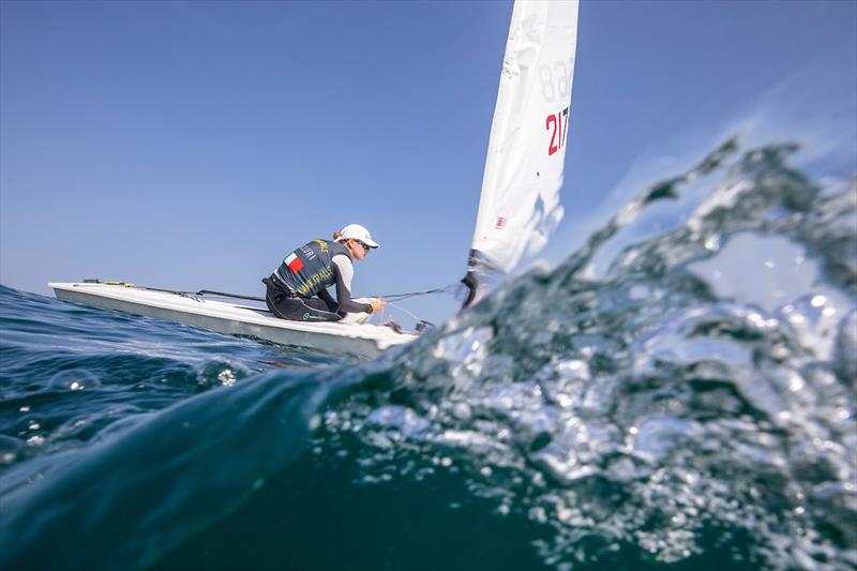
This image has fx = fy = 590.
Before the grasp: does the buoyancy vest at (311,267) fit within a 0.2 m grip aperture? -> No.
The buoyancy vest at (311,267) — how long is it? -> 0.53 m.
Find the real distance, not the image one, between the buoyancy vest at (311,267) and the sailor at (318,276). -> 0.10 m.
Let me know the depth of the sailor. -> 4.50 m.
